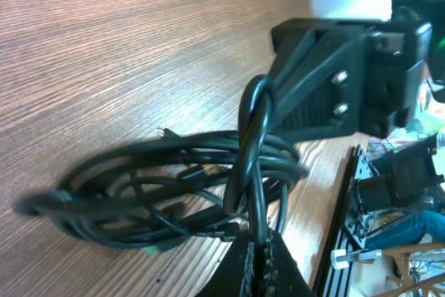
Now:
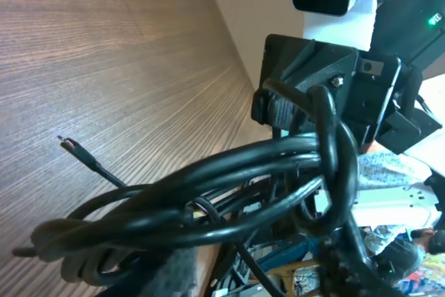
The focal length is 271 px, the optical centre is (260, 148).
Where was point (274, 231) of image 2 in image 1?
[392, 199]
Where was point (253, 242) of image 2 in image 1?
[367, 209]
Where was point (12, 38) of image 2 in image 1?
[158, 32]
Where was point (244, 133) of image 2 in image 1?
hidden
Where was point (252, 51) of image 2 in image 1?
hidden
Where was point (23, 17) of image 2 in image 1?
[163, 14]
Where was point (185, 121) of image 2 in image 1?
hidden
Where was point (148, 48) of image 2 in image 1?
[253, 26]
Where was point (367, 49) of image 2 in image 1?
moved
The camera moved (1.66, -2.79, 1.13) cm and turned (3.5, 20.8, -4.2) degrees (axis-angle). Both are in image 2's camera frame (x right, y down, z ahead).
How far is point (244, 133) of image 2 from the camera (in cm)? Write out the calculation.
In image 1: hidden, so can't triangulate
Estimated depth ≈ 72.4 cm
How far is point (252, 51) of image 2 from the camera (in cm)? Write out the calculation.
In image 1: hidden, so can't triangulate
Estimated depth ≈ 88.0 cm
